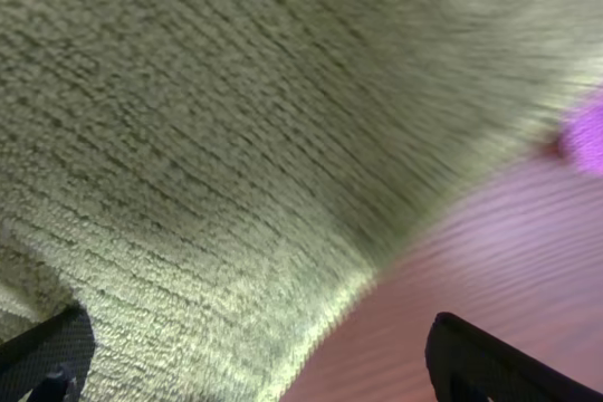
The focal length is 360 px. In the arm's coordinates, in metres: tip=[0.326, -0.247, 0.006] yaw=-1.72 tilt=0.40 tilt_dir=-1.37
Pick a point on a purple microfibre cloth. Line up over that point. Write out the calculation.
Purple microfibre cloth: at (585, 133)
Going straight down, the gripper lands at: (233, 298)
Offset right in the picture ≈ 0.129 m
Offset up in the picture ≈ 0.045 m
Picture right, in the arm's axes = (cos(yaw), sin(yaw)) = (cos(-1.72), sin(-1.72)) = (-0.149, -0.989)
Picture up, in the arm's axes = (-sin(yaw), cos(yaw)) = (0.989, -0.149)
Move = offset right × picture right + offset up × picture up = 0.129 × (-0.149, -0.989) + 0.045 × (0.989, -0.149) = (0.025, -0.134) m
Target = tip + move = (0.326, -0.247) + (0.025, -0.134) = (0.351, -0.381) m
Length of the move = √(0.025² + (-0.134)²) = 0.136 m
Lined up to begin with (within 0.02 m)? 0.136 ≥ 0.02, so no
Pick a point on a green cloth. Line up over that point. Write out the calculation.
Green cloth: at (181, 160)
Going straight down, the gripper lands at: (233, 298)
Offset right in the picture ≈ -0.013 m
Offset up in the picture ≈ 0.042 m
Picture right, in the arm's axes = (cos(yaw), sin(yaw)) = (cos(-1.72), sin(-1.72)) = (-0.149, -0.989)
Picture up, in the arm's axes = (-sin(yaw), cos(yaw)) = (0.989, -0.149)
Move = offset right × picture right + offset up × picture up = -0.013 × (-0.149, -0.989) + 0.042 × (0.989, -0.149) = (0.043, 0.007) m
Target = tip + move = (0.326, -0.247) + (0.043, 0.007) = (0.369, -0.240) m
Length of the move = √(0.043² + 0.007²) = 0.044 m
Lined up to begin with (within 0.02 m)? 0.044 ≥ 0.02, so no
